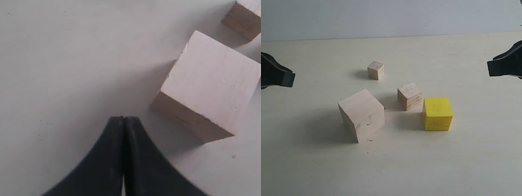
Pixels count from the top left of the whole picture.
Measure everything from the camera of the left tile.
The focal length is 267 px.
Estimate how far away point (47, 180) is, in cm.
29.5
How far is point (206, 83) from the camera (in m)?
0.259
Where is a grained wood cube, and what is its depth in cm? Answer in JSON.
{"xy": [253, 8], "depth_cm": 33.4}
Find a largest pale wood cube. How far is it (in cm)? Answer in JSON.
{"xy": [207, 85], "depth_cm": 25.8}
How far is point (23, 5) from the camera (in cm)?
37.7
